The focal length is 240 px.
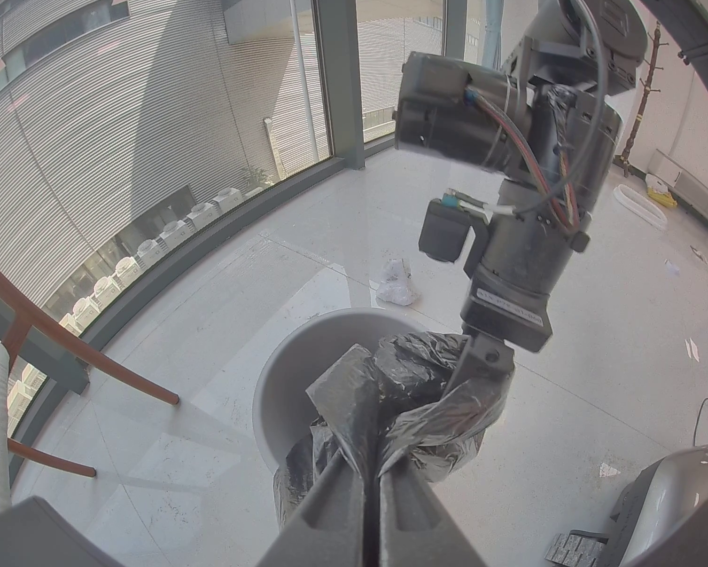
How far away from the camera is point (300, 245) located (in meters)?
0.80

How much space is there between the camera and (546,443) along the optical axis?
0.34 meters

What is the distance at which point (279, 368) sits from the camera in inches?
11.02

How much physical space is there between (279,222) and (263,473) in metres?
0.81

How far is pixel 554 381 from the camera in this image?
420mm

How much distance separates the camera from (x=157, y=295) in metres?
0.70

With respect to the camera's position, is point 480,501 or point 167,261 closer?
point 480,501

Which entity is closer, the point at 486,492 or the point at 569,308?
the point at 486,492

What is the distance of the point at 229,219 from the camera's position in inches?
34.14

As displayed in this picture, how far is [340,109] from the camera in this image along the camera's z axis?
1.04m

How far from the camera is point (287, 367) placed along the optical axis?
11.42 inches

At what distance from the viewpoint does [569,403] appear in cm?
37.8

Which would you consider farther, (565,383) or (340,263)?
(340,263)

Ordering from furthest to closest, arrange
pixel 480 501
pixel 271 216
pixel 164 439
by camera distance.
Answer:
pixel 271 216 → pixel 164 439 → pixel 480 501

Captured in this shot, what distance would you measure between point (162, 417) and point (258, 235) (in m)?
0.66

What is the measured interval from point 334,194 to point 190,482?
106.2 centimetres

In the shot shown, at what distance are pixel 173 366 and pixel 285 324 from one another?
1.062 ft

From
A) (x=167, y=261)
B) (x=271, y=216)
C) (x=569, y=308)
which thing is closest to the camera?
(x=569, y=308)

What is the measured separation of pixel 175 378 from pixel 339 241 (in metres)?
0.62

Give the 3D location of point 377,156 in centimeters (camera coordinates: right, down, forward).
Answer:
(12.8, -72.7, 132.8)

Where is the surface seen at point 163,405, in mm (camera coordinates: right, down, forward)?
(-460, 278, 451)

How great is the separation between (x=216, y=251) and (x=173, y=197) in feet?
0.81

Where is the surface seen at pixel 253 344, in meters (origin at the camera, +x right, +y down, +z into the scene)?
(-0.246, 0.144, 0.559)
